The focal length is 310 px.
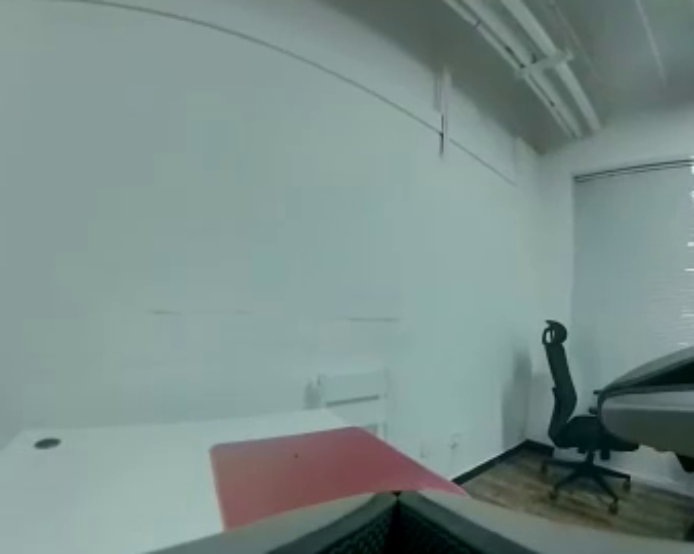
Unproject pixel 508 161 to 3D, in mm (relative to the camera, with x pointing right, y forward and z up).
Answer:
(1106, 2027, 867)

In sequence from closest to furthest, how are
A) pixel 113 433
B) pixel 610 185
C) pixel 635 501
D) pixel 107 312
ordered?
pixel 113 433 < pixel 107 312 < pixel 635 501 < pixel 610 185

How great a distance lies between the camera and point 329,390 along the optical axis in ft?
3.59

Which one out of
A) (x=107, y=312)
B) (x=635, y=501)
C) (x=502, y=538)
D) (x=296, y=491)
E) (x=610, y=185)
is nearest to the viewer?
(x=502, y=538)

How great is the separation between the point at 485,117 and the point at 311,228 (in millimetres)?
1552

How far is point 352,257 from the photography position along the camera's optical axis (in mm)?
1256

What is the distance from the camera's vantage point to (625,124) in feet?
5.86

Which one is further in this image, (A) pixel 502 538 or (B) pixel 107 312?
(B) pixel 107 312

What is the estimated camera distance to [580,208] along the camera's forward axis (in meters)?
2.06

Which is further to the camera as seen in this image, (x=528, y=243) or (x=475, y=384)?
(x=528, y=243)

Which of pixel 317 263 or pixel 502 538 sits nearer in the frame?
pixel 502 538

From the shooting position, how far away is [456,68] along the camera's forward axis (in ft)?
5.82

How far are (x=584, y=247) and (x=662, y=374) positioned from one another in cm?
250.9

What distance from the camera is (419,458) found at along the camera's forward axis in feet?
4.56

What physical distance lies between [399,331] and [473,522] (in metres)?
1.33

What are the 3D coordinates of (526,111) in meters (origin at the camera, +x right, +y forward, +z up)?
(1.445, 2.302, 1.467)

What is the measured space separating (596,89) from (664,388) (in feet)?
9.75

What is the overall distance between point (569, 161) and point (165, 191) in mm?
2727

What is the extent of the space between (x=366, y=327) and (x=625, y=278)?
1959 millimetres

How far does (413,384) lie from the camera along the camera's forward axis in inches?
55.20

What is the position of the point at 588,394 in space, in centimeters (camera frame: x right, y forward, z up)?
(180.7, 178.3, -81.7)

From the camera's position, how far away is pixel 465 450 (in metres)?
1.61

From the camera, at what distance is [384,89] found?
1418 mm
